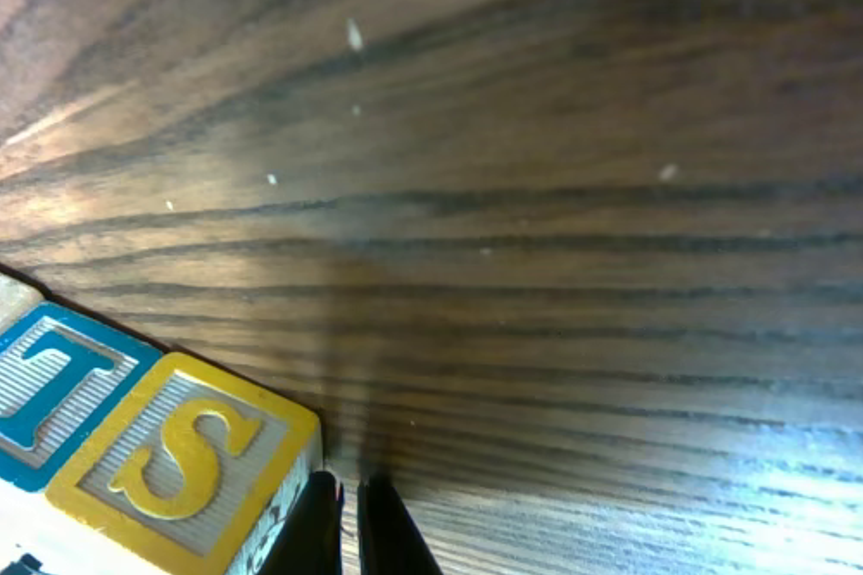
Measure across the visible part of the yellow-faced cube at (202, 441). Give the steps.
Actual span ≈ 2.9 cm
Endpoints: (136, 555), (240, 378)
Span in pixels = √((240 - 136)² + (555 - 378)²) = 205 px
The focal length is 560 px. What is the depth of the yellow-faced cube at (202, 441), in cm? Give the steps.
Distance = focal length × actual span / span in pixels = 560 × 2.9 / 205 = 7.9 cm
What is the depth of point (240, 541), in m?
0.077
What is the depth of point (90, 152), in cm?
7.3
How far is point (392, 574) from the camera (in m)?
0.062
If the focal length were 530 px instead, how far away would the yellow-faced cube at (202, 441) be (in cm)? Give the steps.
Distance = focal length × actual span / span in pixels = 530 × 2.9 / 205 = 7.5 cm
